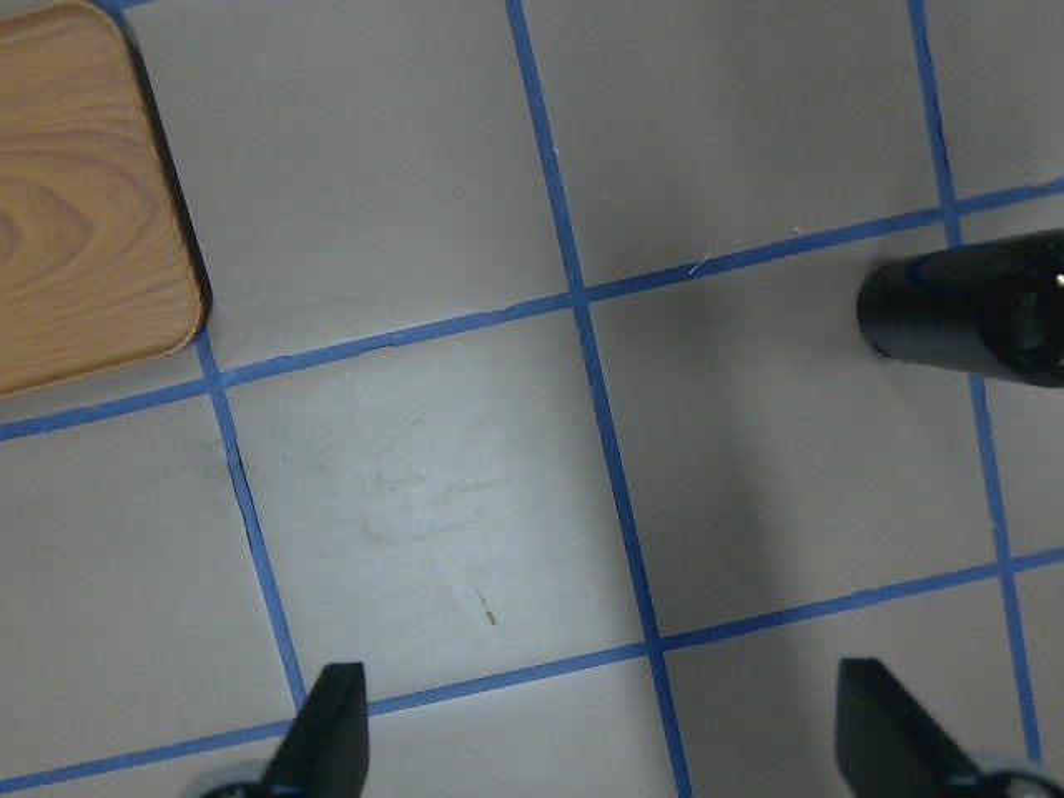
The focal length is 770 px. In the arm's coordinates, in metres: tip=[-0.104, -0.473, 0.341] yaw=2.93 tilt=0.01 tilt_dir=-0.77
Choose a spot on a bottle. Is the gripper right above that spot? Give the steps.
Bottle: pixel (976, 308)
Going straight down, the gripper lands at: (558, 436)
Offset right in the image ≈ 0.193 m
Offset up in the image ≈ 0.079 m
Image right, in the arm's axes = (cos(yaw), sin(yaw)) = (cos(2.93), sin(2.93)) = (-0.978, 0.210)
Image up, in the arm's axes = (-sin(yaw), cos(yaw)) = (-0.210, -0.978)
Move = offset right × image right + offset up × image up = 0.193 × (-0.978, 0.210) + 0.079 × (-0.210, -0.978) = (-0.205, -0.037) m
Target = tip + move = (-0.104, -0.473) + (-0.205, -0.037) = (-0.309, -0.510) m
Distance to move = √((-0.205)² + (-0.037)²) = 0.208 m
Lined up (within 0.02 m)? 0.208 ≥ 0.02, so no
